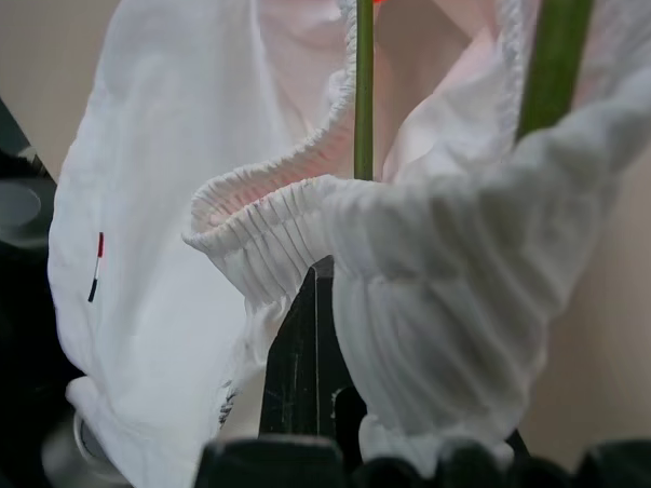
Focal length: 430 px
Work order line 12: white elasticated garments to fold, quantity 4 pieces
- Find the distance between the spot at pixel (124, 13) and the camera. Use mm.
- 231 millimeters, roughly.
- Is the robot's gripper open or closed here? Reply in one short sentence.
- It can't be told for sure, because the fabric hides much of the gripper.
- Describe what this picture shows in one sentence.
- A close-up of white fabric with gathered, stretchy-looking edges, with a dark pointed gripper part in front of it and green upright strips behind.
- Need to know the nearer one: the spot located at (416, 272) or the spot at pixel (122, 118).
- the spot located at (416, 272)
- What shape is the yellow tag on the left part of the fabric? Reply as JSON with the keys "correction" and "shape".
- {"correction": "The tag is not yellow; it is red, white and black.", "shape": "thin narrow strip"}
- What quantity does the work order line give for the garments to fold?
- 4 pieces
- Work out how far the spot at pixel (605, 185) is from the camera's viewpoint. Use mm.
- Roughly 97 millimeters.
